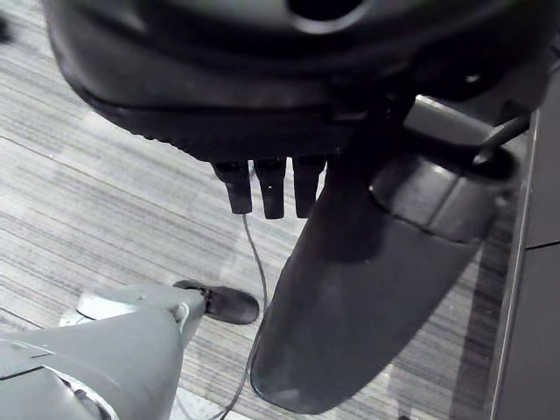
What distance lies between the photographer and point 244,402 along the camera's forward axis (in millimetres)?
572

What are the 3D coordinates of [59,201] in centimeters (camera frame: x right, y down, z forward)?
(-53.4, -4.5, 60.7)

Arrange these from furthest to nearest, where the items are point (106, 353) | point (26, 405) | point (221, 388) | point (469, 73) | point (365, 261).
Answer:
point (221, 388)
point (106, 353)
point (26, 405)
point (365, 261)
point (469, 73)

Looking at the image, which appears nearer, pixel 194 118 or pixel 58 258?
pixel 194 118

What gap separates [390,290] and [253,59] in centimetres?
6.3

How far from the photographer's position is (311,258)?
0.078 m

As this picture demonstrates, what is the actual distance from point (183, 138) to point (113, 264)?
649 mm

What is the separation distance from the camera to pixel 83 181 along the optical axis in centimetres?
62.5

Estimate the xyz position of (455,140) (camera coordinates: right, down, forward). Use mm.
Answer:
(33, -16, 54)

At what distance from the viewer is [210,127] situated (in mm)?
64

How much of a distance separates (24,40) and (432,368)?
1356mm

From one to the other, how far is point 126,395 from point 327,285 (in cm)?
14.0

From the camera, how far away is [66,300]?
1.837 ft

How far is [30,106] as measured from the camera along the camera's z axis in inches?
25.47

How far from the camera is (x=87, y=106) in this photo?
666 mm

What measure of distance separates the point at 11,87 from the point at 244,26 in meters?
0.977

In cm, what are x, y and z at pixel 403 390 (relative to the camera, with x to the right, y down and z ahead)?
(26.3, 40.0, 62.8)

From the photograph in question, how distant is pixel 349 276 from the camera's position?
0.073 meters

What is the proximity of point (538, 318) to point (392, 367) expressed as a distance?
36.3 cm

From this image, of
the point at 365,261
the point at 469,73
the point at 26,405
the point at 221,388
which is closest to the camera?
the point at 469,73

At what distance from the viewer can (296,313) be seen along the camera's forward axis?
0.079 m

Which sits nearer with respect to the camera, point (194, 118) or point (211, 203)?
point (194, 118)

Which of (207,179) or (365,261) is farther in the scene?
(207,179)
